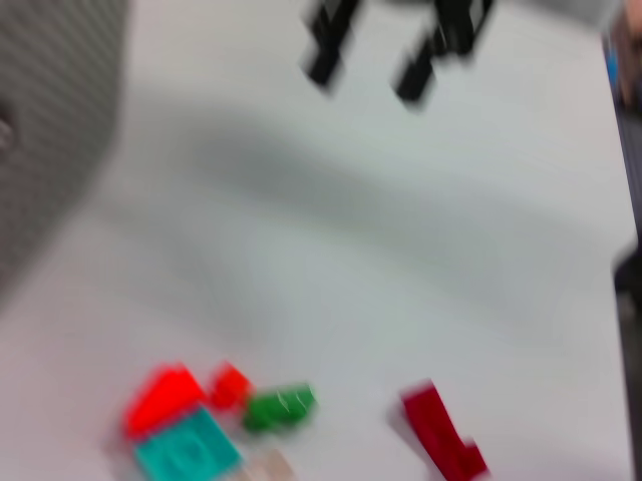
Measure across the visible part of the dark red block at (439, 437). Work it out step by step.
Real size: about 1.7 cm
Endpoints: (424, 448), (454, 427)
Apparent size = sqrt((454 - 424)^2 + (448 - 427)^2) = 37 px
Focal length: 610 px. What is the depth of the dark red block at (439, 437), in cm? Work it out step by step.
Distance = focal length * real size / apparent size = 610 * 1.7 / 37 = 28.0 cm
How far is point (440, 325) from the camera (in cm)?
33.6
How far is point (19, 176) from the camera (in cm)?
24.8
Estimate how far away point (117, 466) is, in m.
0.242
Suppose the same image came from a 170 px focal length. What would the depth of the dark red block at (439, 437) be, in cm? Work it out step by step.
Distance = focal length * real size / apparent size = 170 * 1.7 / 37 = 7.8 cm
